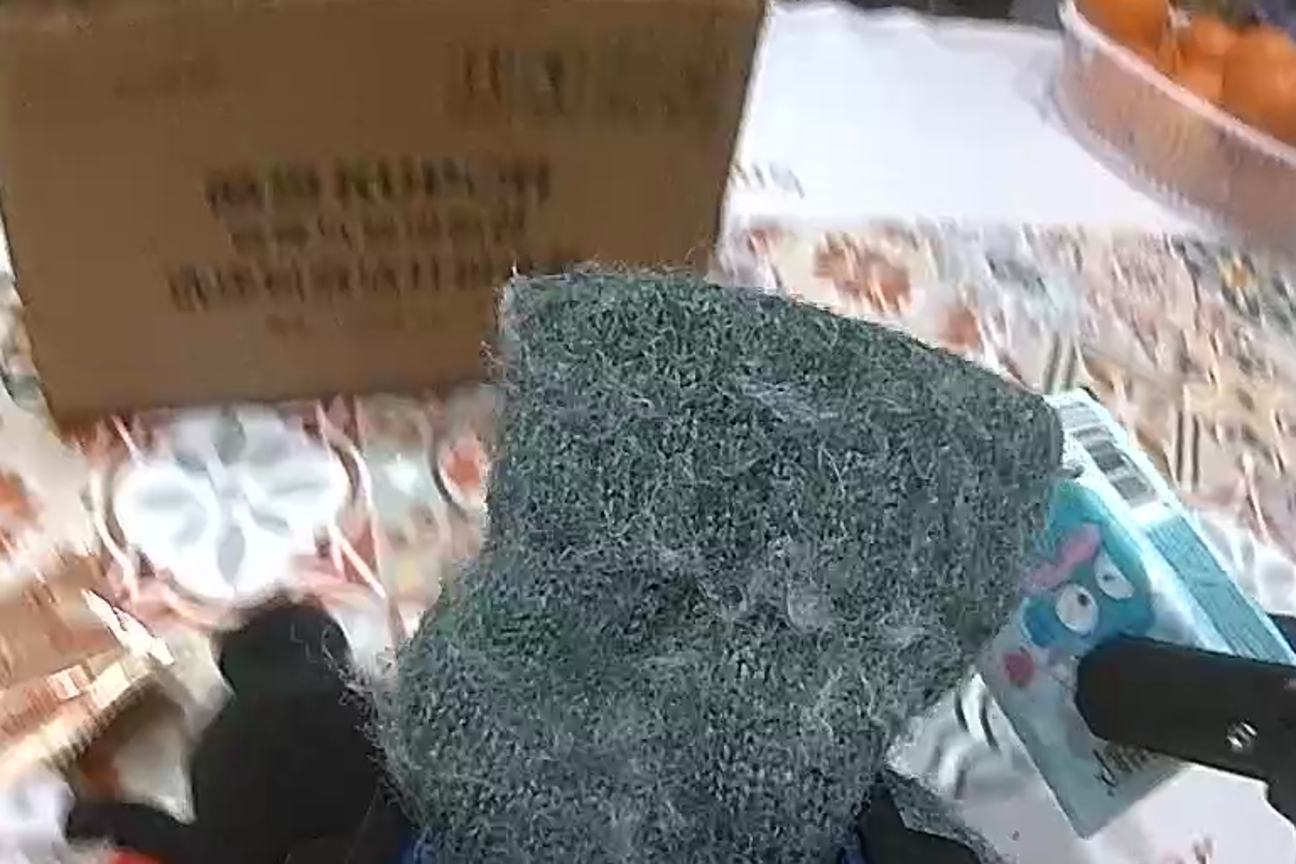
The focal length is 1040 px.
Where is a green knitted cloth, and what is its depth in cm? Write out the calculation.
Pixel: (768, 518)
Edge pixels: (386, 698), (848, 827)
Size in pixels = sqrt((848 - 386)^2 + (827 - 698)^2) = 480 px
Physical size: about 4.7 cm
Distance from the camera = focal length * physical size / size in pixels = 1040 * 4.7 / 480 = 10.2 cm
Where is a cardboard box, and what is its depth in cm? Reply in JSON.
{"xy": [289, 122], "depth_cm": 26.9}
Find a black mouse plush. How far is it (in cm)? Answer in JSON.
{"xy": [289, 761], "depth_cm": 21.2}
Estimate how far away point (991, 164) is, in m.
0.578
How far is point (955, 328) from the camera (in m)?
0.450
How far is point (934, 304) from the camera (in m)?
0.459
